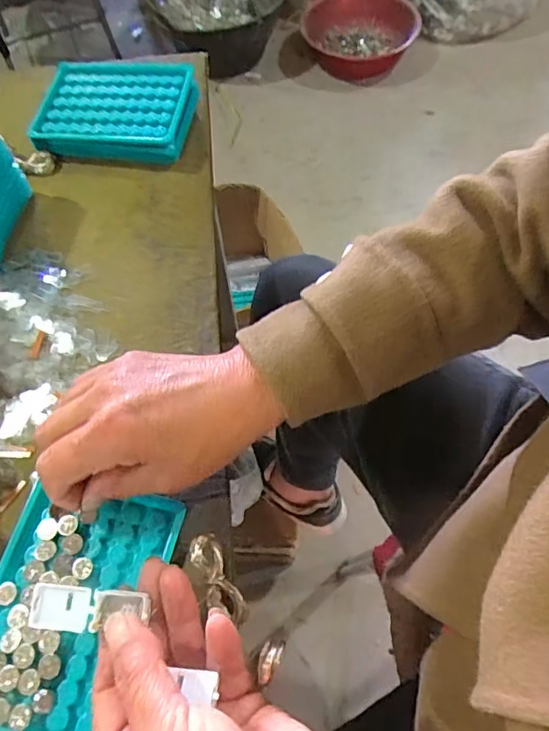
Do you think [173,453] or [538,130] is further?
[538,130]

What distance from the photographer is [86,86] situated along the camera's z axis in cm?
45.2

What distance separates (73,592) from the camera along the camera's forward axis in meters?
0.25

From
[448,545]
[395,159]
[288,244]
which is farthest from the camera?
[395,159]

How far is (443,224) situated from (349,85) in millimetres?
1484

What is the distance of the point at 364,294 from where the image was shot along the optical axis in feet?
0.90

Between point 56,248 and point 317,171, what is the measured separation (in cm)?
117.2

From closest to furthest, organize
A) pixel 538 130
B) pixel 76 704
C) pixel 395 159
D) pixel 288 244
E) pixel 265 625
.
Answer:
pixel 76 704 → pixel 265 625 → pixel 288 244 → pixel 395 159 → pixel 538 130

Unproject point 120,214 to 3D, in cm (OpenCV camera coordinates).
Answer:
(-12.5, -12.3, 41.6)

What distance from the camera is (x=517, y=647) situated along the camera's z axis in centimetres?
19.6

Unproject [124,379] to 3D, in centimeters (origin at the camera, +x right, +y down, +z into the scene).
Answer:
(-7.7, 0.7, 26.4)

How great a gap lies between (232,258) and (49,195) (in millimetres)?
718

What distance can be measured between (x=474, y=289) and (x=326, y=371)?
0.10 meters

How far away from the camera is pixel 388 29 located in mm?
1695

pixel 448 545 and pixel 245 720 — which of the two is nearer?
pixel 245 720

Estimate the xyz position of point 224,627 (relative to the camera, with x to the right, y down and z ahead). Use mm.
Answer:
(-22, 115, 226)

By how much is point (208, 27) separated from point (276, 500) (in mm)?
1402

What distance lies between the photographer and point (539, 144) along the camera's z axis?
284 millimetres

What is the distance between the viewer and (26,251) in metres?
0.40

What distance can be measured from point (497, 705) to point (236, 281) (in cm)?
95.5

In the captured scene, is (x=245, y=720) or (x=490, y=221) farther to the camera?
(x=490, y=221)

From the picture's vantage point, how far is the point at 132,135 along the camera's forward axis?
426 millimetres

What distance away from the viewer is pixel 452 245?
11.11 inches
